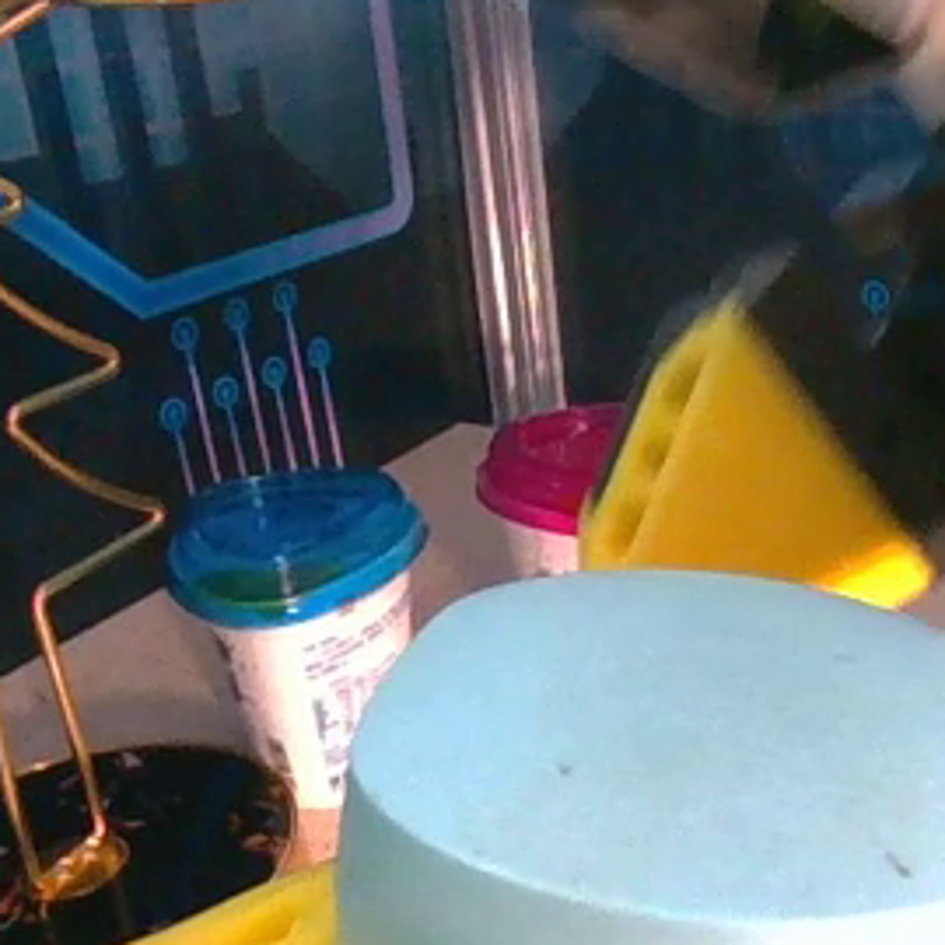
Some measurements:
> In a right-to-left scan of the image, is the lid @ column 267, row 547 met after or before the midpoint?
after
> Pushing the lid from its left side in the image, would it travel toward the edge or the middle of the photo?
the middle
